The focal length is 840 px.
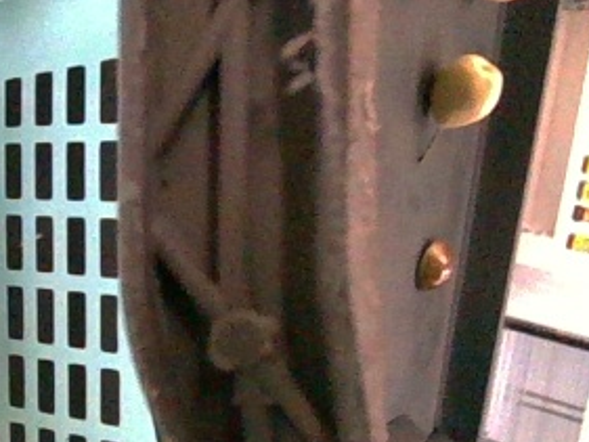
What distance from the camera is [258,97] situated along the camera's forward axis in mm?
75

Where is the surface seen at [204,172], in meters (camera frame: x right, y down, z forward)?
(-0.008, -0.004, 0.075)

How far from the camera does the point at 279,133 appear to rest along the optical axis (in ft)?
0.246

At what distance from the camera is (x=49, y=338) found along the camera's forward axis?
0.299m

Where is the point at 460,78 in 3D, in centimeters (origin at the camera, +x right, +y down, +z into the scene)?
(18.9, -16.6, 104.6)

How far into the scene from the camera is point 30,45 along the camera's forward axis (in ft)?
0.930

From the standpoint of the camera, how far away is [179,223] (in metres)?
0.075

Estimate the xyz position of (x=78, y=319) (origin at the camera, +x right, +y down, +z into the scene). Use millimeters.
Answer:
(-78, 35, 294)

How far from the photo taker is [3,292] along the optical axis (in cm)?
30.6

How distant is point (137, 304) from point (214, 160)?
0.015 meters

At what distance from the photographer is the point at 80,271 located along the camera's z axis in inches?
11.50

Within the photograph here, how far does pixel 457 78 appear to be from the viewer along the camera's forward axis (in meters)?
1.047

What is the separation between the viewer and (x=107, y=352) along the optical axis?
0.290m
